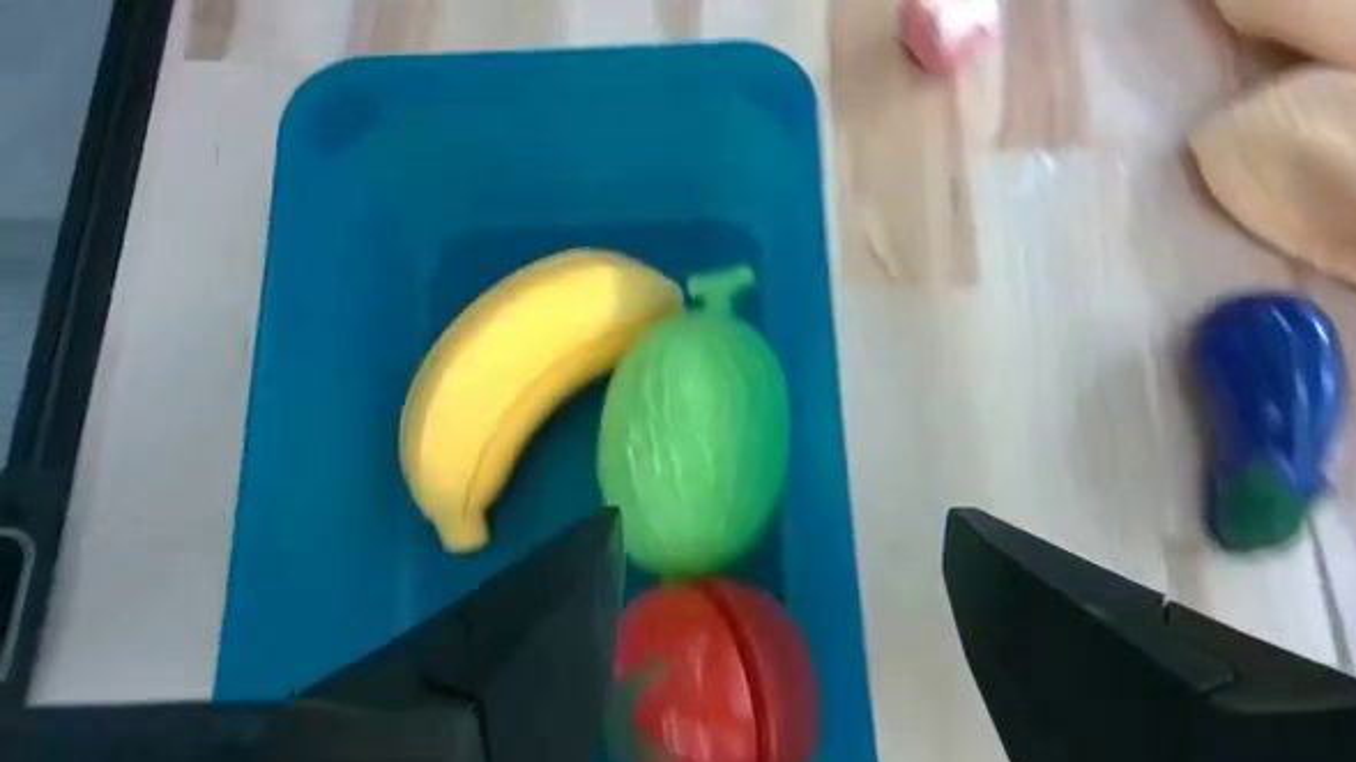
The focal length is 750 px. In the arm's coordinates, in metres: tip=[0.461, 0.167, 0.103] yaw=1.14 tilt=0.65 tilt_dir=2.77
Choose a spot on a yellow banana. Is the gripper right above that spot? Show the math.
Yellow banana: pixel (519, 378)
Spot straight below the gripper: (792, 573)
Error right in the picture ≈ -0.069 m
Error up in the picture ≈ 0.050 m
Picture right, in the arm's axes = (cos(yaw), sin(yaw)) = (cos(1.14), sin(1.14)) = (0.418, 0.909)
Picture up, in the arm's axes = (-sin(yaw), cos(yaw)) = (-0.909, 0.418)
Move = error right * picture right + error up * picture up = -0.069 * (0.418, 0.909) + 0.050 * (-0.909, 0.418) = (-0.074, -0.042) m
Target = tip + move = (0.461, 0.167) + (-0.074, -0.042) = (0.387, 0.125) m
Distance to move = sqrt((-0.074)^2 + (-0.042)^2) = 0.085 m
Lined up (within 0.02 m)? 0.085 >= 0.02, so no
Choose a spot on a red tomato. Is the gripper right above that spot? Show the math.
Red tomato: pixel (719, 687)
Spot straight below the gripper: (792, 573)
Error right in the picture ≈ -0.016 m
Error up in the picture ≈ -0.024 m
Picture right, in the arm's axes = (cos(yaw), sin(yaw)) = (cos(1.14), sin(1.14)) = (0.418, 0.909)
Picture up, in the arm's axes = (-sin(yaw), cos(yaw)) = (-0.909, 0.418)
Move = error right * picture right + error up * picture up = -0.016 * (0.418, 0.909) + (-0.024) * (-0.909, 0.418) = (0.015, -0.025) m
Target = tip + move = (0.461, 0.167) + (0.015, -0.025) = (0.476, 0.142) m
Distance to move = sqrt(0.015^2 + (-0.025)^2) = 0.029 m
Lined up (within 0.02 m)? 0.029 >= 0.02, so no
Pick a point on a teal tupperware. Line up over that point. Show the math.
Teal tupperware: pixel (346, 275)
Spot straight below the gripper: (792, 573)
Error right in the picture ≈ -0.113 m
Error up in the picture ≈ 0.074 m
Picture right, in the arm's axes = (cos(yaw), sin(yaw)) = (cos(1.14), sin(1.14)) = (0.418, 0.909)
Picture up, in the arm's axes = (-sin(yaw), cos(yaw)) = (-0.909, 0.418)
Move = error right * picture right + error up * picture up = -0.113 * (0.418, 0.909) + 0.074 * (-0.909, 0.418) = (-0.114, -0.072) m
Target = tip + move = (0.461, 0.167) + (-0.114, -0.072) = (0.347, 0.095) m
Distance to move = sqrt((-0.114)^2 + (-0.072)^2) = 0.135 m
Lined up to begin with (within 0.02 m)? 0.135 >= 0.02, so no
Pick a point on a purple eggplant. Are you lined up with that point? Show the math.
Purple eggplant: pixel (1267, 415)
Spot straight below the gripper: (792, 573)
Error right in the picture ≈ 0.128 m
Error up in the picture ≈ 0.042 m
Picture right, in the arm's axes = (cos(yaw), sin(yaw)) = (cos(1.14), sin(1.14)) = (0.418, 0.909)
Picture up, in the arm's axes = (-sin(yaw), cos(yaw)) = (-0.909, 0.418)
Move = error right * picture right + error up * picture up = 0.128 * (0.418, 0.909) + 0.042 * (-0.909, 0.418) = (0.015, 0.134) m
Target = tip + move = (0.461, 0.167) + (0.015, 0.134) = (0.476, 0.301) m
Distance to move = sqrt(0.015^2 + 0.134^2) = 0.135 m
Lined up (within 0.02 m)? 0.135 >= 0.02, so no
